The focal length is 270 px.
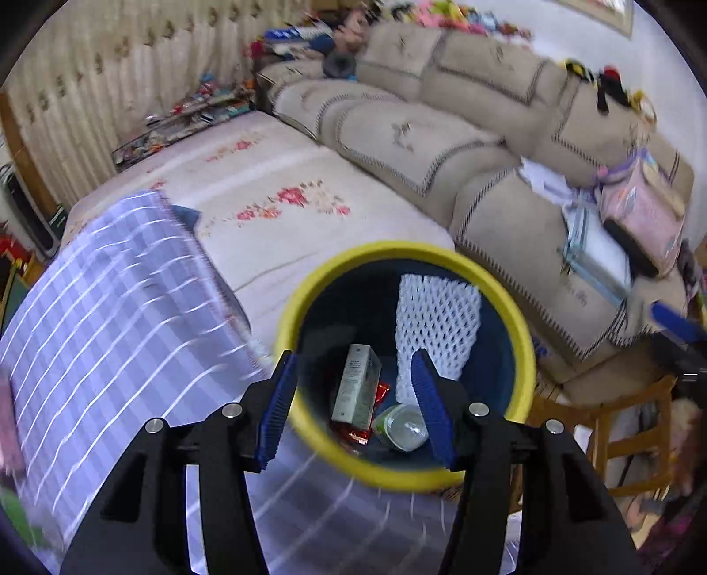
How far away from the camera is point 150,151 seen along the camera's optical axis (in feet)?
4.843

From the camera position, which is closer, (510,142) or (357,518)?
(357,518)

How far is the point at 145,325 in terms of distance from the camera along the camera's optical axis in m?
0.160

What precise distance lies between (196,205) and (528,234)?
131.0cm

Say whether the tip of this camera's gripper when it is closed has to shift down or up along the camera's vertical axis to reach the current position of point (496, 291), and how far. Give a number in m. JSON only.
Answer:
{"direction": "up", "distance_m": 0.035}

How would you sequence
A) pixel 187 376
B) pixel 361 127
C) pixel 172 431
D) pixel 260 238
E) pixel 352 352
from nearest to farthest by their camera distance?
pixel 172 431 < pixel 187 376 < pixel 352 352 < pixel 260 238 < pixel 361 127

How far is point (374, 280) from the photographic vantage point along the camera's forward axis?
0.963ft

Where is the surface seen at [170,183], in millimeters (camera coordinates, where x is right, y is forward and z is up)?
(-1014, 1194, 606)

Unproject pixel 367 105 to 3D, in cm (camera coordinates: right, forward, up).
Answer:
(8.0, 106.7, 87.6)

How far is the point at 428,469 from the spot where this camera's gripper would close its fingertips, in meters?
0.118

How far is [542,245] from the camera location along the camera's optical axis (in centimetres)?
63.4

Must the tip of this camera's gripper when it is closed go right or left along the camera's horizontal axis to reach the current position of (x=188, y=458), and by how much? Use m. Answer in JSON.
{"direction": "left", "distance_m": 0.048}

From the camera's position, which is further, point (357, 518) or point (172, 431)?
point (357, 518)

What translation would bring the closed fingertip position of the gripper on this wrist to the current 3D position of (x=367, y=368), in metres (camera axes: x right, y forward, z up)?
(0.024, 0.247, -0.074)

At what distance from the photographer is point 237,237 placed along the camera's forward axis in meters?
0.932

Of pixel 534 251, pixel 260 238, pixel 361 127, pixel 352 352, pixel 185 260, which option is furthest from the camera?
pixel 361 127

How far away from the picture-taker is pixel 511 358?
0.226 meters

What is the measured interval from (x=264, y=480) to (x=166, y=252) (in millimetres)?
222

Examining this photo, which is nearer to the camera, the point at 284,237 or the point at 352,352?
the point at 352,352

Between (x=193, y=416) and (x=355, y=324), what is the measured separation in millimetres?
228

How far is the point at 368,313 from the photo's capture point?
1.080 feet

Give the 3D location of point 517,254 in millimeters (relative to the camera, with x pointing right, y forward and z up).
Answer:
(497, 697, 110)

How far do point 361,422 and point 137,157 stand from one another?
237.4 cm

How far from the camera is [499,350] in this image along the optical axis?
0.244m

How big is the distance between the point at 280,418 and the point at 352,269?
20.0 cm

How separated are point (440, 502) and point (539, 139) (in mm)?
1338

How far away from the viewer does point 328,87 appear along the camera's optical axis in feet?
4.062
